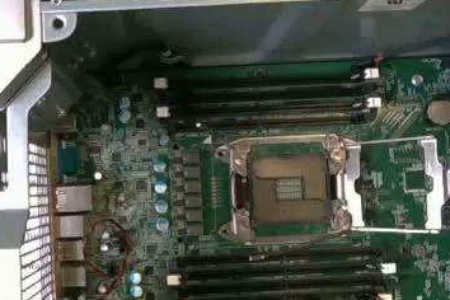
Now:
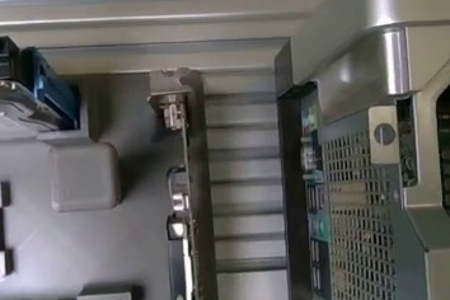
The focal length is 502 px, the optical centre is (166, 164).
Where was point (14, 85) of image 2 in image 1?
out of view
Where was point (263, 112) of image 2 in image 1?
hidden
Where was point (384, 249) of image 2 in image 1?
hidden
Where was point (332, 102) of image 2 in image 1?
hidden
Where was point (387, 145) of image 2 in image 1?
out of view
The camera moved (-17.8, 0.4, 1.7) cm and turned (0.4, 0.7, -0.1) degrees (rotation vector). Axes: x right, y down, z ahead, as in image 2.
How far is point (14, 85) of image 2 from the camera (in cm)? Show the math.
Same point in image 1: out of view, so can't triangulate
Depth by eye ≈ 21.5 cm
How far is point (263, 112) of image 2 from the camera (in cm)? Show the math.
Same point in image 1: hidden, so can't triangulate
Depth by eye ≈ 36.4 cm
